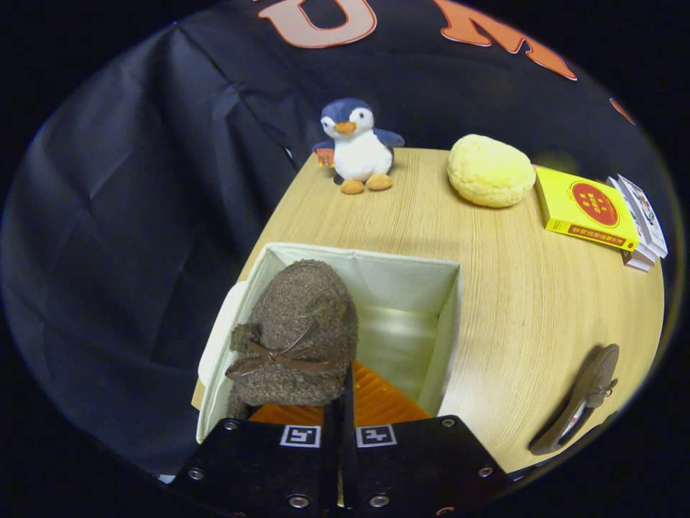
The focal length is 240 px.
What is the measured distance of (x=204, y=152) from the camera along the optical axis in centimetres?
63.1

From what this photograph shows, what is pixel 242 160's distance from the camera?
72.7 cm

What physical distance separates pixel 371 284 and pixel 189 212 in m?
0.70

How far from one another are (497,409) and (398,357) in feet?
0.58

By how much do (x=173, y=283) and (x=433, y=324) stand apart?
2.357 feet

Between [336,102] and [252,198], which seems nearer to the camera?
[336,102]

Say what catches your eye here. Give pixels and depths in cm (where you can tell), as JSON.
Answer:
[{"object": "open white storage box", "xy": [408, 264], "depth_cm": 18.9}, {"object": "yellow box", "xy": [584, 208]}, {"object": "wooden table", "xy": [520, 309], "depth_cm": 27.1}, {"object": "round yellow bun-shaped cushion", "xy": [491, 170], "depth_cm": 30.7}, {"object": "plush penguin", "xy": [356, 148], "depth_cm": 41.0}, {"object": "brown fuzzy shoe", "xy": [298, 331], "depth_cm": 12.7}]

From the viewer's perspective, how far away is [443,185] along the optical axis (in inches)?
17.20

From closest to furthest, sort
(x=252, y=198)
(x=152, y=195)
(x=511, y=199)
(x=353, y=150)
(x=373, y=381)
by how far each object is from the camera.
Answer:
(x=373, y=381) → (x=511, y=199) → (x=353, y=150) → (x=152, y=195) → (x=252, y=198)

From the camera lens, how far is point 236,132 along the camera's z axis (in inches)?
25.68

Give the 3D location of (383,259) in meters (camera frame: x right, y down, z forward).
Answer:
(0.032, 0.000, 0.194)

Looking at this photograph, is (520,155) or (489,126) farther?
(489,126)

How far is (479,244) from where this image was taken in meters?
0.35

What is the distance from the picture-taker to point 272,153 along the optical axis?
782mm

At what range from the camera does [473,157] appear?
326 millimetres

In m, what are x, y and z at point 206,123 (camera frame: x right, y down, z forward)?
(-0.465, -0.538, 0.571)

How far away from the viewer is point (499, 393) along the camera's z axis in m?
0.21

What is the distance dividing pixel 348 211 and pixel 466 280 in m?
0.27
